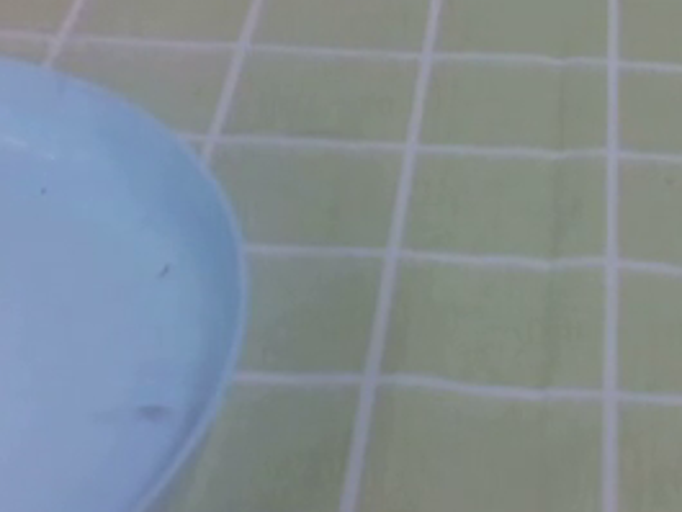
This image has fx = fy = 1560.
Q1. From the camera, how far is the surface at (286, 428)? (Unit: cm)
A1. It's about 31.6 cm away.

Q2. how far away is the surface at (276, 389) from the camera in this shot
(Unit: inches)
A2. Depth: 12.8 in.

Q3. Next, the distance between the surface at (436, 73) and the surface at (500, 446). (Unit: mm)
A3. Roughly 134 mm in a straight line.

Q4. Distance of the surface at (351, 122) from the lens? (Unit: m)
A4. Its depth is about 0.396 m.

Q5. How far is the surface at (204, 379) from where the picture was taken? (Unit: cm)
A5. About 31.7 cm from the camera.

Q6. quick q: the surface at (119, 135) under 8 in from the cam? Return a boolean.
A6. false

